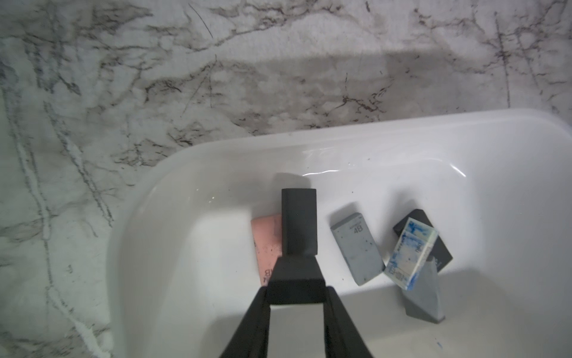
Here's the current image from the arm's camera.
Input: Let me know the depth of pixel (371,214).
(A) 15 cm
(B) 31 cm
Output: (A) 15 cm
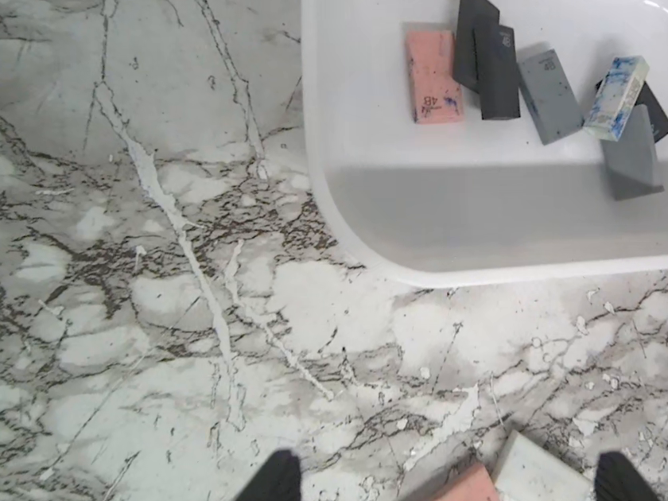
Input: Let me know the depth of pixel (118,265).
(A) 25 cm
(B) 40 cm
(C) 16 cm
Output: (A) 25 cm
